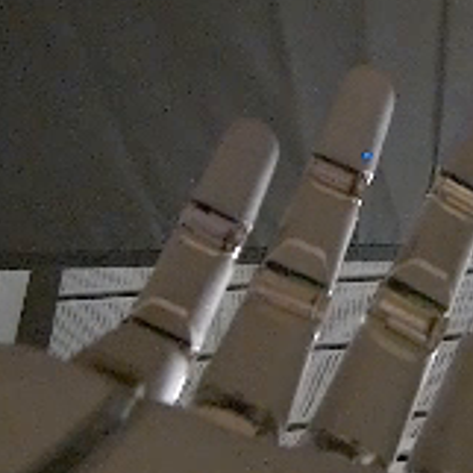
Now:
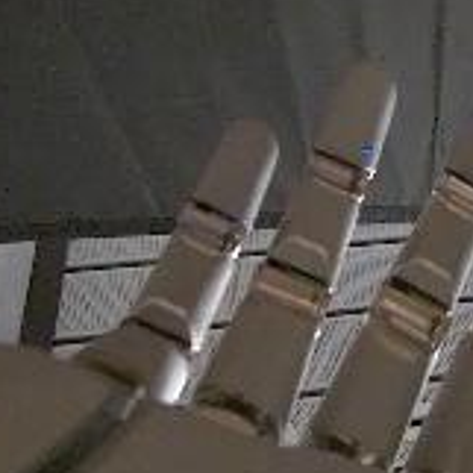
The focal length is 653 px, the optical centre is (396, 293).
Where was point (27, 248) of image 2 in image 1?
[22, 275]
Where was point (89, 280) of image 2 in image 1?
[83, 308]
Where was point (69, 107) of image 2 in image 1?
[86, 143]
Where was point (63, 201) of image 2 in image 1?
[61, 226]
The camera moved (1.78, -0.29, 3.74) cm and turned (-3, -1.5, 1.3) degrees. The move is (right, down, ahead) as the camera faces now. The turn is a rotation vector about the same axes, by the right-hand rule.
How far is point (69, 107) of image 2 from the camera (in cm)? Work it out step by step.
Match in image 1: (86, 143)
Lens distortion: small, but non-square pixels can throw off triangulation
Estimated depth ≈ 72.7 cm
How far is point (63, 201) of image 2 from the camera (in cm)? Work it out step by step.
Match in image 1: (61, 226)
Lens distortion: small, but non-square pixels can throw off triangulation
Estimated depth ≈ 84.2 cm
